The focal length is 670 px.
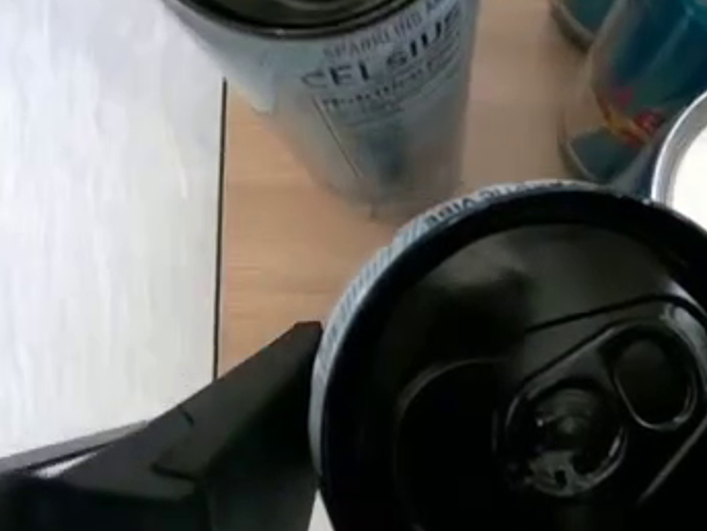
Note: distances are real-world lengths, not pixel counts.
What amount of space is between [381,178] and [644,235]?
0.106 m

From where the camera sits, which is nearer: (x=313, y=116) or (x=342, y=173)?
(x=313, y=116)

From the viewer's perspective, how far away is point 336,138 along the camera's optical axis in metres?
0.138

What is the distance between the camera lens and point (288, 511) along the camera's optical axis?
80 millimetres

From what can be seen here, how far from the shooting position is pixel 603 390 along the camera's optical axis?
0.074m

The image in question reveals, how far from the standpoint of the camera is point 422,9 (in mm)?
97

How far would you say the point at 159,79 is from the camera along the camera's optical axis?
32.4cm

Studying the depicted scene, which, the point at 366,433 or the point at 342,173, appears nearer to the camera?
the point at 366,433

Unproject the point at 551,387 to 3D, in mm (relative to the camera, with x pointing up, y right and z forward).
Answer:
(-14, 23, 75)

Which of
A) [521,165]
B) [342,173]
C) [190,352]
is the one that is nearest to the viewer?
[342,173]

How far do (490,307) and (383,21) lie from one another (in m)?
0.044

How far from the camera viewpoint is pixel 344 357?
0.077m

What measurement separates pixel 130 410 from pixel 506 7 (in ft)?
0.761

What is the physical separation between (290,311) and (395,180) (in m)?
0.090

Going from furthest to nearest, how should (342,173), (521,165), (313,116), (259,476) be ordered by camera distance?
1. (521,165)
2. (342,173)
3. (313,116)
4. (259,476)

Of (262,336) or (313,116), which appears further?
(262,336)

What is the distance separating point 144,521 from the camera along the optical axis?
0.173 feet

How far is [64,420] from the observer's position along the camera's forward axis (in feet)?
1.018

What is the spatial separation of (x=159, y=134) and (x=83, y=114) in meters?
0.037

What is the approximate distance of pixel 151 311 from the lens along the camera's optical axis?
1.018ft

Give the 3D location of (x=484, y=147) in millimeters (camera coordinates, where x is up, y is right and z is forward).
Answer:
(45, 50, 248)

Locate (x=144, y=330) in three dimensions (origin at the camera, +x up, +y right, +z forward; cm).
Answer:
(-2.8, -8.9, 31.0)

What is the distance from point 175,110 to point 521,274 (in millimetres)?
272
